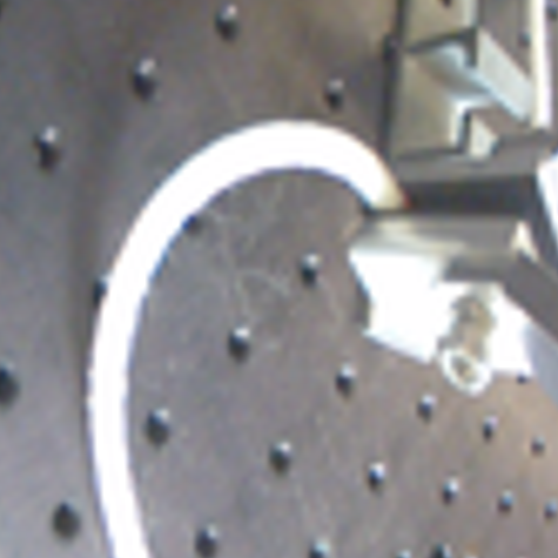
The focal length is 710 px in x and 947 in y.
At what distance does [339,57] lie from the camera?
0.582 feet

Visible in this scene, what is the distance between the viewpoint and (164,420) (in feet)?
0.483

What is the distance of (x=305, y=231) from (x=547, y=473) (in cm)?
13.8

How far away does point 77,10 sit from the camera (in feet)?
0.432

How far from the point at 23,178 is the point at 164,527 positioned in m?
0.062

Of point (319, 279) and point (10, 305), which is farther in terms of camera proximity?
point (319, 279)

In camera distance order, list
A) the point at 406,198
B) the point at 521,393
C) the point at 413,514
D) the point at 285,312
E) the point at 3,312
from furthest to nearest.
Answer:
the point at 521,393 > the point at 413,514 > the point at 285,312 > the point at 406,198 > the point at 3,312

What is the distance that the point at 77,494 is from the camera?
133 millimetres

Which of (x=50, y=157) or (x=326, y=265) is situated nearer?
(x=50, y=157)

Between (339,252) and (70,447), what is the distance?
0.078 m

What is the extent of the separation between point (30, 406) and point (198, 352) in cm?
3.9

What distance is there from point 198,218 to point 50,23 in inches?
1.76

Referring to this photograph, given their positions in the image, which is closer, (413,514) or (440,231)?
(440,231)

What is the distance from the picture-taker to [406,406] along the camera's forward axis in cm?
19.5

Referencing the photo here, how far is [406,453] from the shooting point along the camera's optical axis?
195 mm

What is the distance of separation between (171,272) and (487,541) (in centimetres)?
13.7

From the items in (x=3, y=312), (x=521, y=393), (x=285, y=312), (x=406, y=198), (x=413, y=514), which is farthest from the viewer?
(x=521, y=393)

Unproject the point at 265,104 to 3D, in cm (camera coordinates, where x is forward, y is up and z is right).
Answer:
(16.2, 3.0, -0.3)

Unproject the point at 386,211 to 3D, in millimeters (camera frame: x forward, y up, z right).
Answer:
(141, 10, 22)

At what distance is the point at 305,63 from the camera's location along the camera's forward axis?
17.0 cm

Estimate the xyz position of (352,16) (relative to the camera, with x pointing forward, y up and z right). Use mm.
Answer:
(180, 52, 20)

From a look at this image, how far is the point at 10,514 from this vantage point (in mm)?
124

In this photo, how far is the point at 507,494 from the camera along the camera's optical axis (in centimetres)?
23.1
